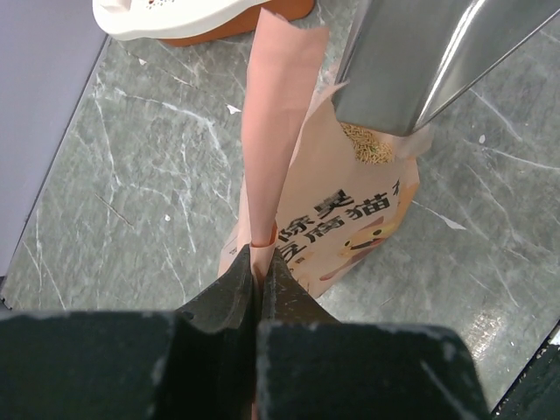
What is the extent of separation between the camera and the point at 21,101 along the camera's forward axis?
1.775 ft

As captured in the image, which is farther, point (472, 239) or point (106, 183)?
point (106, 183)

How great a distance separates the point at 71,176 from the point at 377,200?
561 millimetres

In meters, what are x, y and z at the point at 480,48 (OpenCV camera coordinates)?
(0.087, -0.070, 0.145)

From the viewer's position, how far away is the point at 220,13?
1.132ft

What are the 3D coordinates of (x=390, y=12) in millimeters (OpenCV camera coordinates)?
(48, -86, 145)

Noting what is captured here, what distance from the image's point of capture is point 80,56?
0.577 metres

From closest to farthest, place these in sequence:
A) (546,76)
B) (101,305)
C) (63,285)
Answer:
(546,76), (101,305), (63,285)

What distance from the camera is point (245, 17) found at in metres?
0.409

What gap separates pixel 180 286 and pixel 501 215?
1.278 ft

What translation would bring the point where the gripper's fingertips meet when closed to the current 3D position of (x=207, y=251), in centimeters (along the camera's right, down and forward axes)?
(-8.8, 3.5, 30.6)

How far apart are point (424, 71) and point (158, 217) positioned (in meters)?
0.421

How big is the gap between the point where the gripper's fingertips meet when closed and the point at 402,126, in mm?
94

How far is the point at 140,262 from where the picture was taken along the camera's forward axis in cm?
50.3

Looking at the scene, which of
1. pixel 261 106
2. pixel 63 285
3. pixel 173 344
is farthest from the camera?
pixel 63 285

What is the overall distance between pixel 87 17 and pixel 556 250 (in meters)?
0.713

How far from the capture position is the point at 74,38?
0.557 metres

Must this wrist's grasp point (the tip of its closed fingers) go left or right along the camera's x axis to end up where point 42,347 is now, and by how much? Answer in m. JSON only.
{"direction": "left", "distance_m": 0.016}

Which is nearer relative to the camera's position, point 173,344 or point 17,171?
point 173,344

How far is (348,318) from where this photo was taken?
14.75 inches

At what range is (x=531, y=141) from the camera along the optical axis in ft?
1.041

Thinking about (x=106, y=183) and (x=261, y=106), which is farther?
(x=106, y=183)

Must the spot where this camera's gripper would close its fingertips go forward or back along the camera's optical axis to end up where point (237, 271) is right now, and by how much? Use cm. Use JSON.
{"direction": "back", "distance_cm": 4.1}

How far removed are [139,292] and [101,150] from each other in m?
0.241

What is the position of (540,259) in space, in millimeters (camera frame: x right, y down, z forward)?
(238, 43, 308)

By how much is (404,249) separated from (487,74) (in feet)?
0.631

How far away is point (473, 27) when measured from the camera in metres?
0.142
